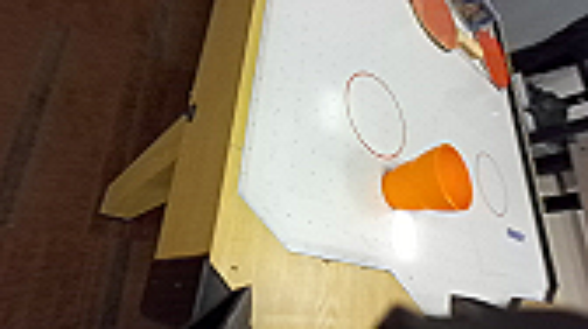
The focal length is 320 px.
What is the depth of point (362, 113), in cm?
41.5
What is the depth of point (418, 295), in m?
0.377
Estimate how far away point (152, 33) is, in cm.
112.6
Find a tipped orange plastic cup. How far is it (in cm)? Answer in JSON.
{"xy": [428, 180], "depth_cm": 34.0}
